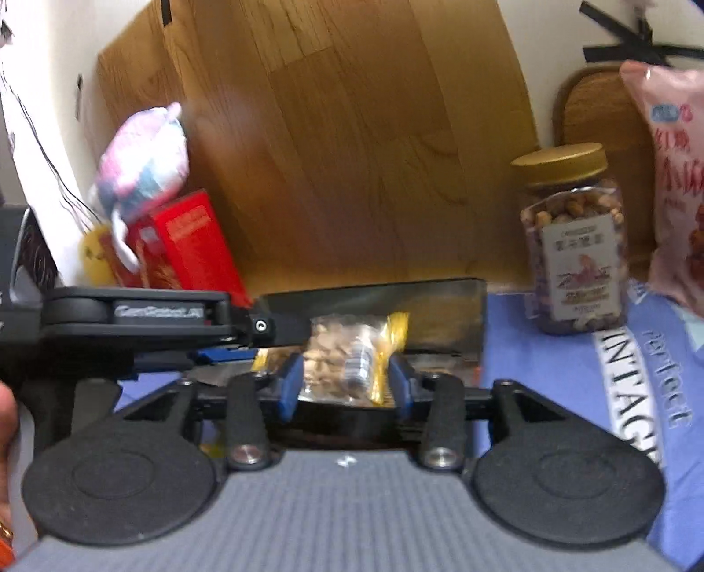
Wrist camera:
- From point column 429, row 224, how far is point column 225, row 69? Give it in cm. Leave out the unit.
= 31.6
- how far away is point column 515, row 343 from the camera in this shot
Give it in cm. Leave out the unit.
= 25.4
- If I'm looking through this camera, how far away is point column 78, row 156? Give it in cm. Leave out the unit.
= 52.7
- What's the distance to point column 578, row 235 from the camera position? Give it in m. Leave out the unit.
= 0.199
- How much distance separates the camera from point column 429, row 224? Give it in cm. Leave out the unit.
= 35.5
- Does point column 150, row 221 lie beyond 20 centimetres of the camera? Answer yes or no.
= Yes
